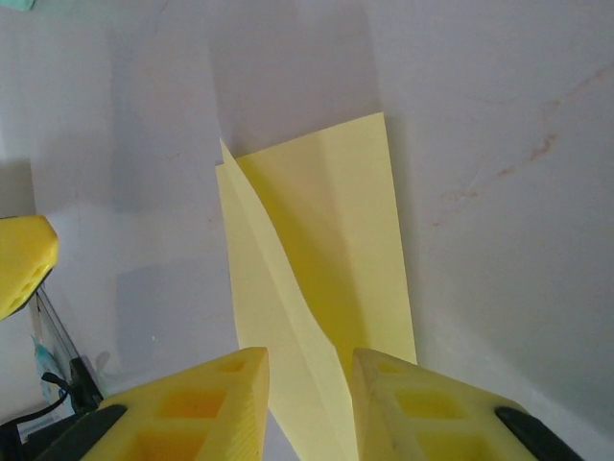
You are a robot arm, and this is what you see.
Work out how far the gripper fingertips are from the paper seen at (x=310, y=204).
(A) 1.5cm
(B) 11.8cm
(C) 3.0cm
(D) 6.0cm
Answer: D
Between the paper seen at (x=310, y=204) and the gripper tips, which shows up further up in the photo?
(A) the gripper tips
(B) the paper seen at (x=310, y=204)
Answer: B
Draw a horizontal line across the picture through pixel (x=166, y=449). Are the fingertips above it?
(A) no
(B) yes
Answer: B
